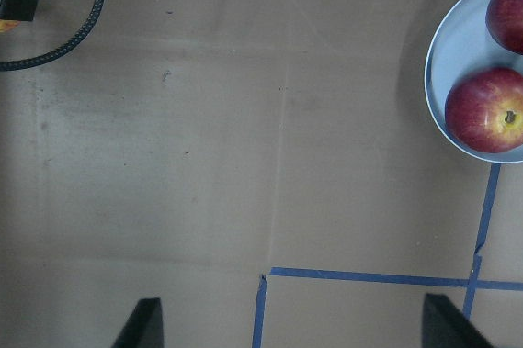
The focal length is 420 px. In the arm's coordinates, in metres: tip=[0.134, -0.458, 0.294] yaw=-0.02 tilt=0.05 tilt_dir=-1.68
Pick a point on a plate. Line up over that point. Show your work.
Plate: pixel (463, 47)
Spot straight below the gripper: (272, 166)
Gap right in the image ≈ 0.192 m
Gap up in the image ≈ 0.120 m
Image right, in the arm's axes = (cos(yaw), sin(yaw)) = (cos(-0.02), sin(-0.02)) = (1.000, -0.020)
Image up, in the arm's axes = (-sin(yaw), cos(yaw)) = (0.020, 1.000)
Move = gap right × image right + gap up × image up = 0.192 × (1.000, -0.020) + 0.120 × (0.020, 1.000) = (0.194, 0.116) m
New position = tip + move = (0.134, -0.458) + (0.194, 0.116) = (0.328, -0.342) m
Distance to move = √(0.194² + 0.116²) = 0.226 m
Lined up before moving (within 0.02 m)? 0.226 ≥ 0.02, so no
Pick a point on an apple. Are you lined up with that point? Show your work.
Apple: pixel (494, 106)
Spot straight below the gripper: (272, 166)
Gap right in the image ≈ 0.192 m
Gap up in the image ≈ 0.064 m
Image right, in the arm's axes = (cos(yaw), sin(yaw)) = (cos(-0.02), sin(-0.02)) = (1.000, -0.020)
Image up, in the arm's axes = (-sin(yaw), cos(yaw)) = (0.020, 1.000)
Move = gap right × image right + gap up × image up = 0.192 × (1.000, -0.020) + 0.064 × (0.020, 1.000) = (0.193, 0.060) m
New position = tip + move = (0.134, -0.458) + (0.193, 0.060) = (0.327, -0.398) m
Distance to move = √(0.193² + 0.060²) = 0.202 m
Lined up (within 0.02 m)? 0.202 ≥ 0.02, so no
